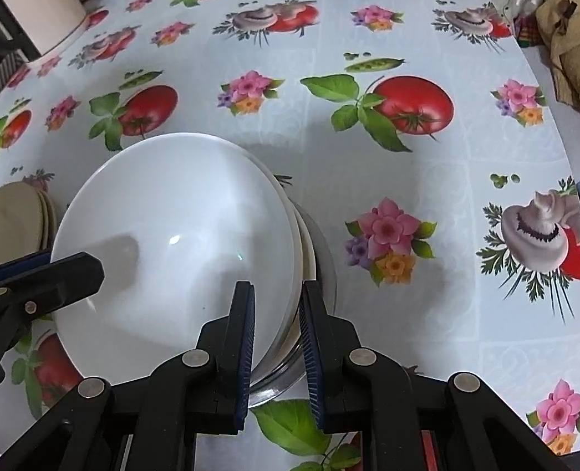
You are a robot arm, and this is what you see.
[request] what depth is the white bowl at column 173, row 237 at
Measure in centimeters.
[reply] 16.4 cm.
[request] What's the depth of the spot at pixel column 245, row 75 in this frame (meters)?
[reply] 0.291 m.
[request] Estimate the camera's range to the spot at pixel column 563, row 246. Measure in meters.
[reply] 0.182 m.
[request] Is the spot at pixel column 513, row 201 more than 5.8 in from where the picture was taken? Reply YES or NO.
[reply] YES.
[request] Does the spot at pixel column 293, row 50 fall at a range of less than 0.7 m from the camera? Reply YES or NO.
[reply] YES.
